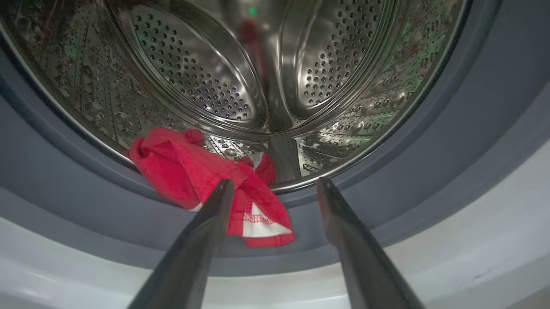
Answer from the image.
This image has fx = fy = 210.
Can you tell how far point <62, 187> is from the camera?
Seen from the camera, point <62, 187> lies at a depth of 16 cm.
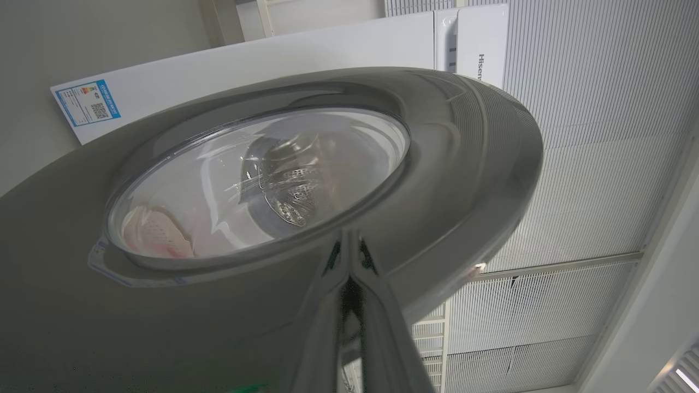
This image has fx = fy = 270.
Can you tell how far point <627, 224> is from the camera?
Seen from the camera, point <627, 224> lies at a depth of 170 cm.
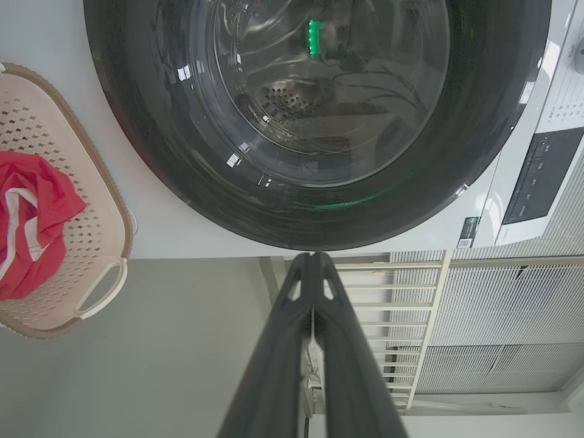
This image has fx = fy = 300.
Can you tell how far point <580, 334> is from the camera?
Seen from the camera, point <580, 334> lies at a depth of 189 cm.
